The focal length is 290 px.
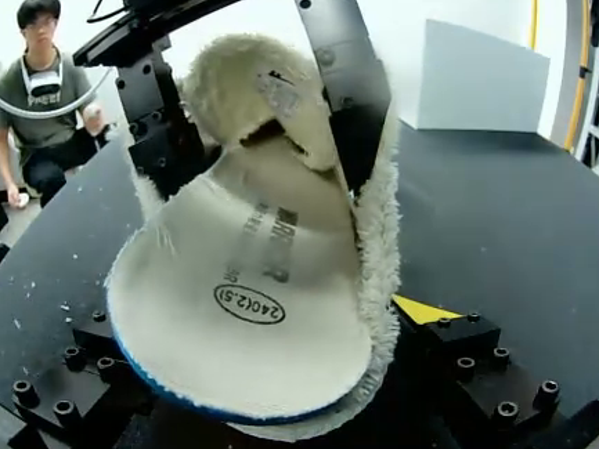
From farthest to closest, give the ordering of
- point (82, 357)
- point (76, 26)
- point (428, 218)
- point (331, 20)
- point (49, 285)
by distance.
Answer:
point (76, 26), point (428, 218), point (49, 285), point (331, 20), point (82, 357)

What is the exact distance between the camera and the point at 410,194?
0.690 ft

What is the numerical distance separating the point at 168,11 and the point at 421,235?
0.178 metres

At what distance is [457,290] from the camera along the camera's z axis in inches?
5.33

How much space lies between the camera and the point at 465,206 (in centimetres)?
19.6

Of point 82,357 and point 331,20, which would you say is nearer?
point 82,357

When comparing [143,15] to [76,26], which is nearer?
[143,15]

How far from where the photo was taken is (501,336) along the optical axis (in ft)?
0.359

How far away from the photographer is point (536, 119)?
0.358m

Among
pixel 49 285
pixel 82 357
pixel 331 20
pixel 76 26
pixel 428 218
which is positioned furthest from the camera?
pixel 76 26

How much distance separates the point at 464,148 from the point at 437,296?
22.8 centimetres

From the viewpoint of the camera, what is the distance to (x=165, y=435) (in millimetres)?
79

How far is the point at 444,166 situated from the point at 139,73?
25.6 centimetres

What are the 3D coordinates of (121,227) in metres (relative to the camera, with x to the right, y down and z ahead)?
(-0.122, 0.004, 0.174)

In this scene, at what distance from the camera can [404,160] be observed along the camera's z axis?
25.8 centimetres

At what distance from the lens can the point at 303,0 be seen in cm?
7.9

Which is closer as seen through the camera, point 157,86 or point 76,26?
point 157,86

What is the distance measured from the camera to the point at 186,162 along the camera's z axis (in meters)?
0.108

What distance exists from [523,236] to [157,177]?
22.8 cm

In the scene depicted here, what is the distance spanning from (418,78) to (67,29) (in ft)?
5.436

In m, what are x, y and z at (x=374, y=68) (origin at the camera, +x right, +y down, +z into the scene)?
(0.026, -0.053, 0.087)

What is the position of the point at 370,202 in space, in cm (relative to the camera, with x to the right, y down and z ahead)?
(2.2, -0.7, 9.1)

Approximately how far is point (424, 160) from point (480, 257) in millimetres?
132
